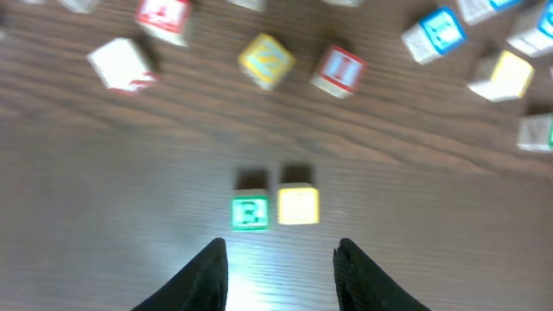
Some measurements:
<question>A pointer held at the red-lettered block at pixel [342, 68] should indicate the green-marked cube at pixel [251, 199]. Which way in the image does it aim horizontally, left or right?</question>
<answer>left</answer>
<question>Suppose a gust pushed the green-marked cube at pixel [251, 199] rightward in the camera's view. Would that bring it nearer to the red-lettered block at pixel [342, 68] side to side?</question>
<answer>yes</answer>
